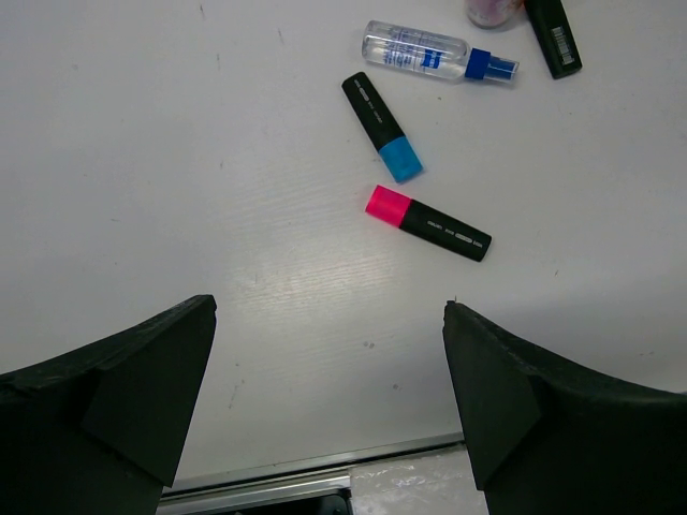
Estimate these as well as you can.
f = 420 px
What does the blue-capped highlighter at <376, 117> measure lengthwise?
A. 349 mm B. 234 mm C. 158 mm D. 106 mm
D
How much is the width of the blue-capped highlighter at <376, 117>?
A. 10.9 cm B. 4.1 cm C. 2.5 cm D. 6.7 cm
C
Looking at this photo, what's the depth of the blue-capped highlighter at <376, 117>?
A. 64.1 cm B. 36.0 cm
B
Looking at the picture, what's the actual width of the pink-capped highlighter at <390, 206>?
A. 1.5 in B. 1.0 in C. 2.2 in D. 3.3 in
B
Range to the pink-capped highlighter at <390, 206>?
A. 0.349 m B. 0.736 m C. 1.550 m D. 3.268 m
A
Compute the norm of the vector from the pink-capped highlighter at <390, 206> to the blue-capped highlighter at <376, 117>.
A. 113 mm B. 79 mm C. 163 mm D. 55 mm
B
